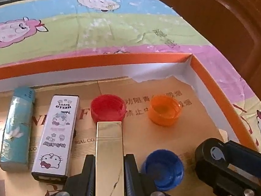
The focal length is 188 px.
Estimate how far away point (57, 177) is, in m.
0.114
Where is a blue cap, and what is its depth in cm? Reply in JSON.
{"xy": [163, 168], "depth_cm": 13.0}
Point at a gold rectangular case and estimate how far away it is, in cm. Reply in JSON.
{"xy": [110, 143], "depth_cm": 12.3}
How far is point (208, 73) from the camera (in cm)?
18.0
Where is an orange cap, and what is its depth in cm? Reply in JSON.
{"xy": [165, 109], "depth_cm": 16.8}
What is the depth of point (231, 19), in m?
0.462
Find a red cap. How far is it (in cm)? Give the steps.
Position in the image: (108, 108)
Opposite edges: (90, 109), (126, 107)
Apparent size = √((126 − 90)² + (109 − 107)²) = 36 px
True size ≈ 3.0 cm
Distance from the camera = focal length × true size ÷ apparent size = 188 × 3.0 ÷ 36 = 15.7 cm
